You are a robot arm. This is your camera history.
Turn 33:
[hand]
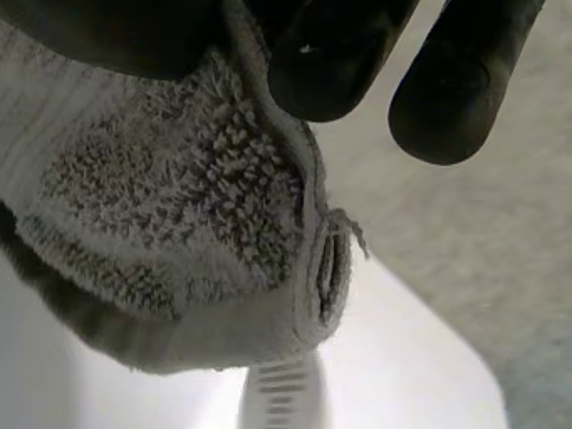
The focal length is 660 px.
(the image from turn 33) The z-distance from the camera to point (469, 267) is 70.1 cm.
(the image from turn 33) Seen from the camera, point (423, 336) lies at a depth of 64.8 cm.
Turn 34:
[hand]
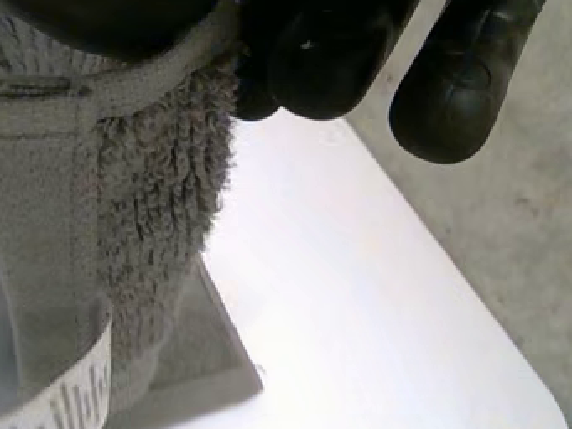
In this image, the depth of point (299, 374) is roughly 47.6 cm.
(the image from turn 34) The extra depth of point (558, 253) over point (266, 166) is 13.8 cm.
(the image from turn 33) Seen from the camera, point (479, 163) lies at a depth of 67.0 cm.
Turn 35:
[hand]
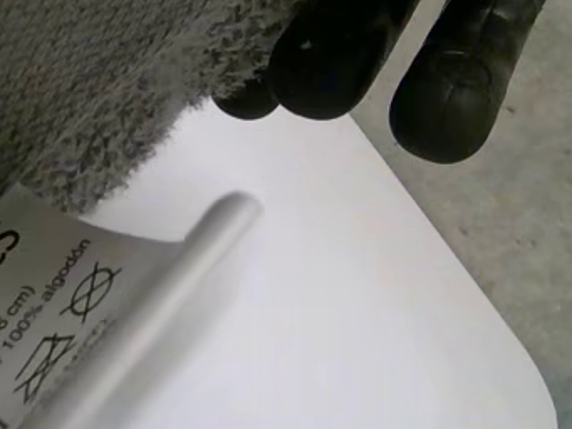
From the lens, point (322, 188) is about 44.4 cm away.
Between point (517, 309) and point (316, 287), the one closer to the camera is point (316, 287).
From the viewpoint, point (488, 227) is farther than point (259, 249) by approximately 25.3 cm.
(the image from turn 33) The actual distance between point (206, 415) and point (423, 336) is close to 35.6 cm.
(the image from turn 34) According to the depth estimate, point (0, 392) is 31.0 cm from the camera.
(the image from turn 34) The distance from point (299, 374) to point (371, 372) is 9.1 cm.
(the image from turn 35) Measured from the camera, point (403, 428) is 35.2 cm away.
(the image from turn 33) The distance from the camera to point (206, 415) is 33.5 cm.
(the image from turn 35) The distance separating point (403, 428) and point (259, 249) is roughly 12.0 cm.
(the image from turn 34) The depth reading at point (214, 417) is 39.8 cm.
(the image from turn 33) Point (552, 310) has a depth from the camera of 69.5 cm.
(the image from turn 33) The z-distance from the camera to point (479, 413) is 60.6 cm.
